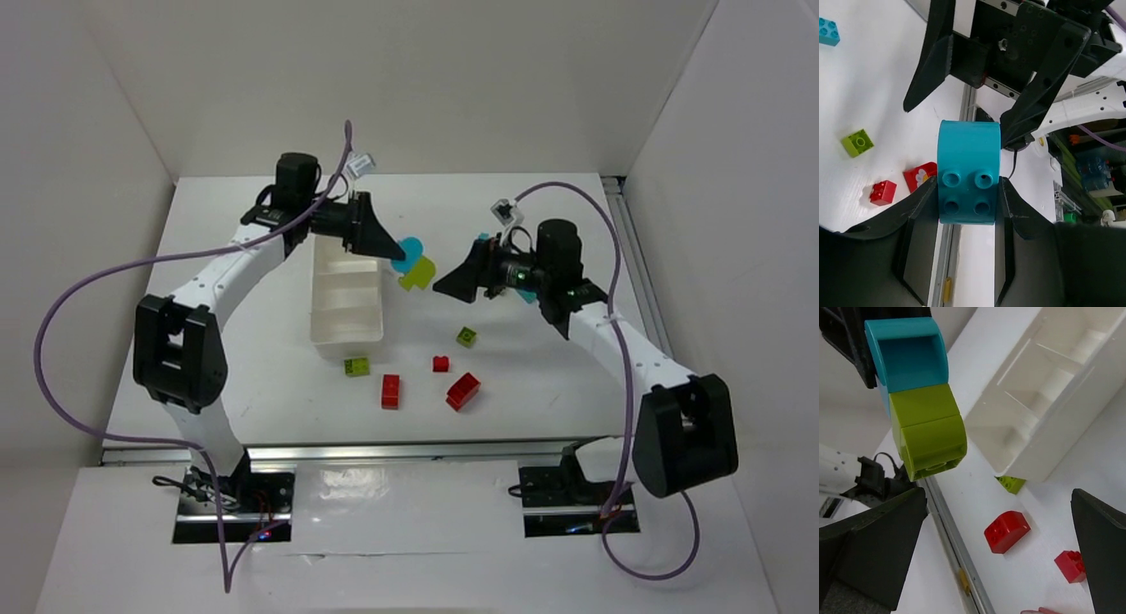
Q: Which is closest to the gripper fingers — the cyan brick at pixel [908, 352] or the yellow-green brick at pixel [927, 430]?
A: the yellow-green brick
